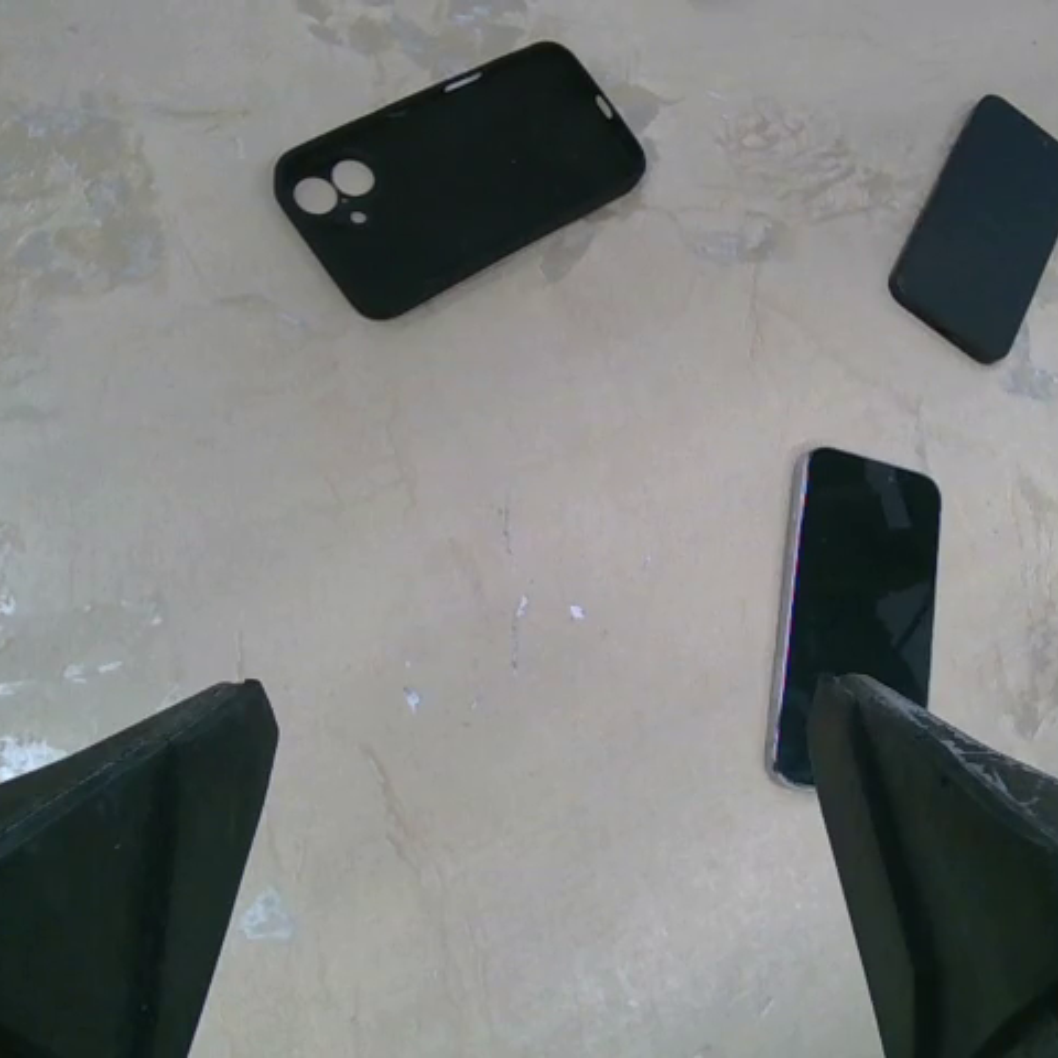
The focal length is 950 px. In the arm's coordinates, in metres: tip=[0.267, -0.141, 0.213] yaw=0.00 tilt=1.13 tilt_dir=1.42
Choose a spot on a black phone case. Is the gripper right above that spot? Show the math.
Black phone case: pixel (505, 153)
Where the gripper would land: (393, 760)
Gap right in the picture ≈ 0.032 m
Gap up in the picture ≈ 0.250 m
Picture right, in the arm's axes = (cos(yaw), sin(yaw)) = (cos(0.00), sin(0.00)) = (1.000, 0.000)
Picture up, in the arm's axes = (-sin(yaw), cos(yaw)) = (0.000, 1.000)
Move = gap right × picture right + gap up × picture up = 0.032 × (1.000, 0.000) + 0.250 × (0.000, 1.000) = (0.032, 0.250) m
New position = tip + move = (0.267, -0.141) + (0.032, 0.250) = (0.299, 0.109) m
Distance to move = √(0.032² + 0.250²) = 0.252 m
Lined up (within 0.02 m)? 0.252 ≥ 0.02, so no
